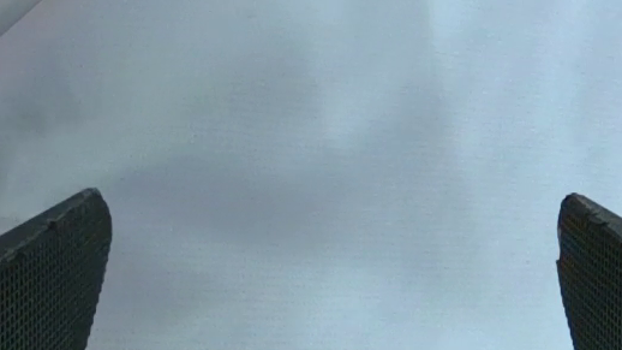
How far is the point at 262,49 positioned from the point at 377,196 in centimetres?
5.5

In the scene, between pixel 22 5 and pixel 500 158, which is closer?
pixel 22 5

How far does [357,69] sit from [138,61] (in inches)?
2.23

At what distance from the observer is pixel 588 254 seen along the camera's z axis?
0.130m

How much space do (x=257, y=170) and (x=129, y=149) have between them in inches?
1.29

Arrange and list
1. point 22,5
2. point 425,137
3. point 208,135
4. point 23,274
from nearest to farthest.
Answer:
point 23,274
point 22,5
point 208,135
point 425,137

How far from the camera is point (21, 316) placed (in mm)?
111

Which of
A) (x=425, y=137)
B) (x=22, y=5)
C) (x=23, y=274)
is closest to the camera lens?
(x=23, y=274)

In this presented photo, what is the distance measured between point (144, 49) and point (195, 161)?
0.031 metres

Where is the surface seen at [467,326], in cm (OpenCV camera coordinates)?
(4.7, 4.5, 23.5)

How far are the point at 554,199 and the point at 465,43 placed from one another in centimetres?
6.0

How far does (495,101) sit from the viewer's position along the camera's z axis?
220 millimetres

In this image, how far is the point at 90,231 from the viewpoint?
0.141m

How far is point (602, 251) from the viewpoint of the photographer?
124 millimetres

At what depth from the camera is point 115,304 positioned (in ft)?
0.602

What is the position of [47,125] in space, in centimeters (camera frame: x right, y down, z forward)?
(-5.5, -1.0, 16.4)

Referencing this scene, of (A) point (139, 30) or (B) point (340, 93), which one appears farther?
(B) point (340, 93)

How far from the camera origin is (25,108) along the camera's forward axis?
16.0 centimetres

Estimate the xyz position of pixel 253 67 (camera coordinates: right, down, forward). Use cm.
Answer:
(-1.3, -2.5, 18.2)

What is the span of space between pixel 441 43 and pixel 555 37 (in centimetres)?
4.0

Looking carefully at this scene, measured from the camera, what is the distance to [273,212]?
198 millimetres

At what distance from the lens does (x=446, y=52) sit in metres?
0.208

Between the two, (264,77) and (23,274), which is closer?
(23,274)
